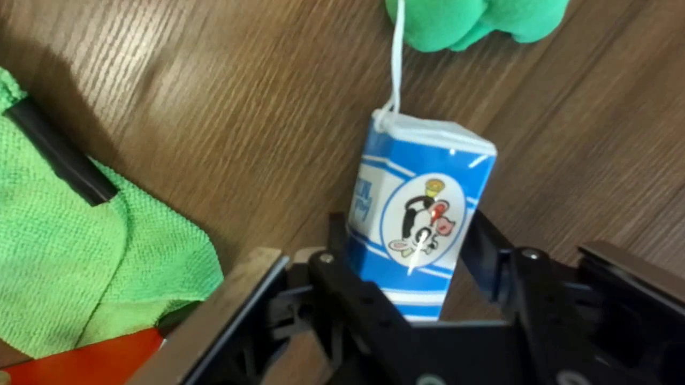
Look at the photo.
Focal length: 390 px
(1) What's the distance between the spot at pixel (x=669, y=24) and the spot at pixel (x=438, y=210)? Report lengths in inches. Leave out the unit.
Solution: 5.3
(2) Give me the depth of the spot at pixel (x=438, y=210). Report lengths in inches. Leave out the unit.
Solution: 5.9
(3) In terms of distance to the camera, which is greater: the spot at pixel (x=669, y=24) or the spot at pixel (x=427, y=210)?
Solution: spot at pixel (x=669, y=24)
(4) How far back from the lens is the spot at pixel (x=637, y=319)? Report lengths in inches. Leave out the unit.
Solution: 4.2
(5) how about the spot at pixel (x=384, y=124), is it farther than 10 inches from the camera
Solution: no
